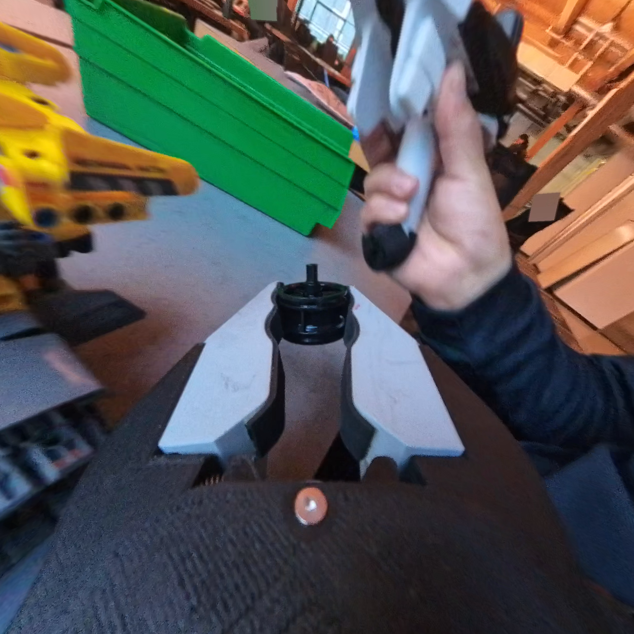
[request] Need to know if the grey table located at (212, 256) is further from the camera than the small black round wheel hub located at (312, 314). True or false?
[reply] true
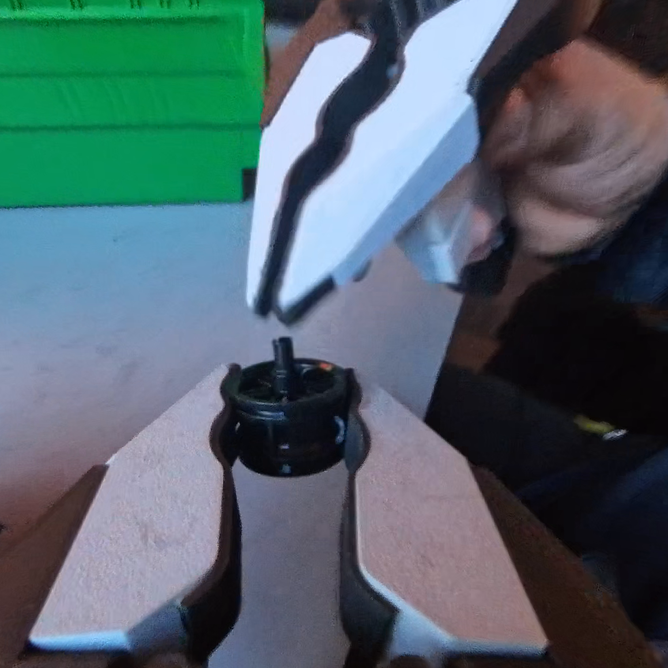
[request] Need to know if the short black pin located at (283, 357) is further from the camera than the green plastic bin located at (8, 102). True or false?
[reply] false
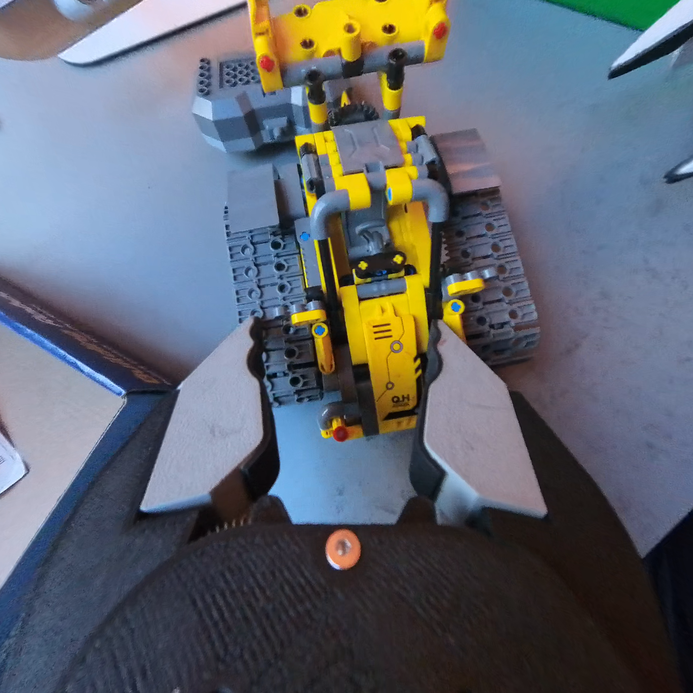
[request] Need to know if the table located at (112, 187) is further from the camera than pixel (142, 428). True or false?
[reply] true
